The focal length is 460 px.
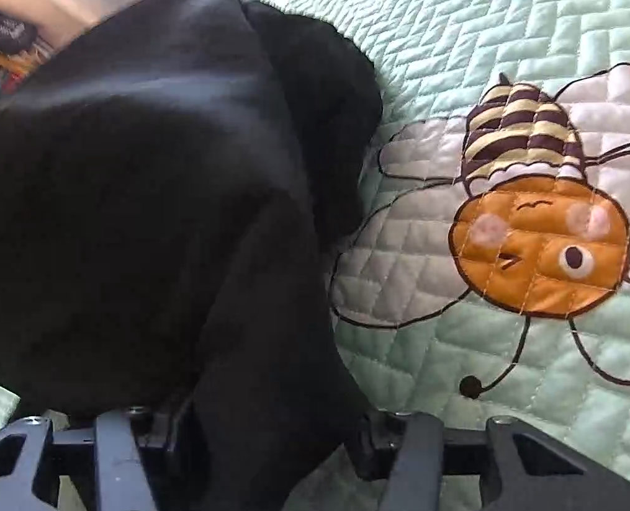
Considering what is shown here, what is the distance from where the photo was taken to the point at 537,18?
20.8cm

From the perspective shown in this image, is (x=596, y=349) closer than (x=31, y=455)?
No

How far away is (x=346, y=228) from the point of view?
232mm

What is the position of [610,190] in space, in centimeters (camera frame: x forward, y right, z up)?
(15.0, 11.3, 2.6)

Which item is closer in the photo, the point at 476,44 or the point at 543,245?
the point at 543,245

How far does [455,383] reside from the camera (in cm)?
16.2

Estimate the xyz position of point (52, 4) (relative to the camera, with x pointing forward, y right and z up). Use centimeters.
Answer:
(188.1, -132.7, 135.0)

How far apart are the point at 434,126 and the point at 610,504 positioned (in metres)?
0.204

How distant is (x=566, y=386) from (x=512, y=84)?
0.145m

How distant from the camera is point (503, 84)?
20.8cm

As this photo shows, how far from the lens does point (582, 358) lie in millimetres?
134

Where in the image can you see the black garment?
(121, 199)

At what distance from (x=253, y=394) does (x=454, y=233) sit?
117mm

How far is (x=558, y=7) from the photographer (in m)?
0.200

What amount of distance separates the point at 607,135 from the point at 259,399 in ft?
0.543

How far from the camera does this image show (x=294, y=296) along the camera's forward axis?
0.381 feet

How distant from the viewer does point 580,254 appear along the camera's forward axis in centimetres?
15.0

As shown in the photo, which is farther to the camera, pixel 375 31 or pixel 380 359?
pixel 375 31
